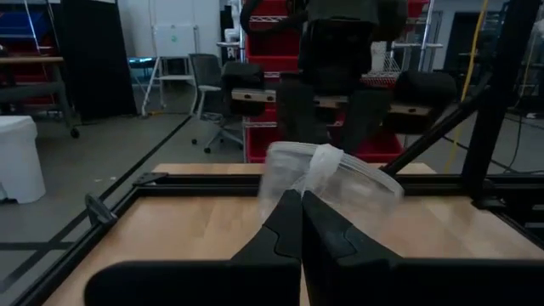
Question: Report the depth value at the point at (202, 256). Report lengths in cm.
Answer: 42.1 centimeters

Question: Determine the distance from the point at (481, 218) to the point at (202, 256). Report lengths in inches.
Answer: 20.3 inches

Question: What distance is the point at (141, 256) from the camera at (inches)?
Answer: 16.5 inches

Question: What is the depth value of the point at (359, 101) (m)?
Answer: 0.217 meters

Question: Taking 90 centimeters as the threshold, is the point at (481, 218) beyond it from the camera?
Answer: nope

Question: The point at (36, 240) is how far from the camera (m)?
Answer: 1.645 meters

